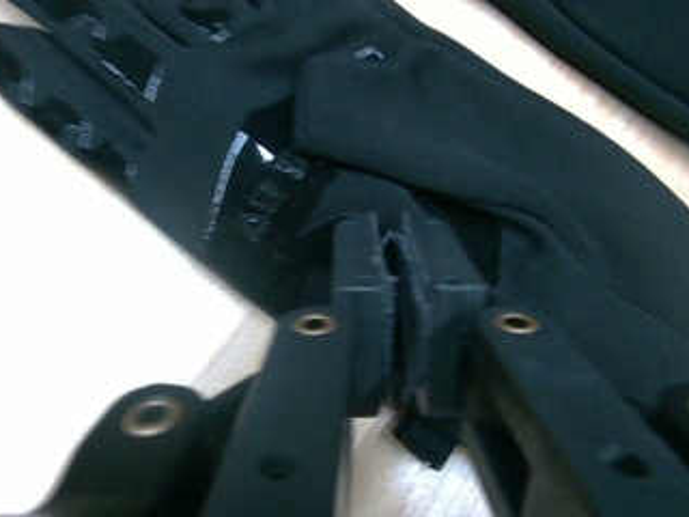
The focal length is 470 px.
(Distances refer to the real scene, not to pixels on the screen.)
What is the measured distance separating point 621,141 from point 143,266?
0.14 m

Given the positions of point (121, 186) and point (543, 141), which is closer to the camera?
point (121, 186)

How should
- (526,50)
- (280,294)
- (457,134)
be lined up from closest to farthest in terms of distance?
(280,294) < (457,134) < (526,50)

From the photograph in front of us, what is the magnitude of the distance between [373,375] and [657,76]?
13.6cm

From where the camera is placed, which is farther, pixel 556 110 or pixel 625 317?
pixel 556 110

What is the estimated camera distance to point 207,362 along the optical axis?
110 millimetres

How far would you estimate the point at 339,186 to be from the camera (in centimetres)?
11.3

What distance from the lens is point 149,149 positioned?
10.7cm

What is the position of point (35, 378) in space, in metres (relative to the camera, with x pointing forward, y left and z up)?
(0.104, 0.068, -0.026)

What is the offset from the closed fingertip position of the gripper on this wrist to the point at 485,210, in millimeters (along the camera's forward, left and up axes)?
(4, -22, 14)

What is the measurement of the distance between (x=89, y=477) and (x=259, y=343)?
5.5cm

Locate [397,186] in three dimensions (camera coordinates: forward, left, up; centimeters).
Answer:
(11.7, -1.3, 1.8)

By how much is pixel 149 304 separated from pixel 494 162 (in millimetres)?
94

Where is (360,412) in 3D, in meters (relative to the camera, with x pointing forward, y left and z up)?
(0.082, -0.003, -0.027)

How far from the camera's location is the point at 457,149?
0.405ft

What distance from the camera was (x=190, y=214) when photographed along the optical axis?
0.341 feet

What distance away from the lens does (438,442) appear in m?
0.10

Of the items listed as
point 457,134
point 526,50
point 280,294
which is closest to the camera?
point 280,294

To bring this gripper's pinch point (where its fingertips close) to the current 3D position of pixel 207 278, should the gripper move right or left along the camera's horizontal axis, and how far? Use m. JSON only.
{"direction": "left", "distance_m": 0.043}

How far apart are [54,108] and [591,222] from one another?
13.4cm

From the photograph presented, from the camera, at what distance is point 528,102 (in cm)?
13.3

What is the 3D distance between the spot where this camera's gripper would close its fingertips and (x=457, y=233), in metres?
0.02

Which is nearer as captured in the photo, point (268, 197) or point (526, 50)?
point (268, 197)

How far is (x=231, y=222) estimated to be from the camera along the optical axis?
0.345 feet

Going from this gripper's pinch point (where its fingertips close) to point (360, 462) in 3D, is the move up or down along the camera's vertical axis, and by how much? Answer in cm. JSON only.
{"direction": "down", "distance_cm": 4.5}

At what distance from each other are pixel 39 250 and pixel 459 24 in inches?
5.46

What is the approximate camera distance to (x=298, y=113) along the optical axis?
11.7cm
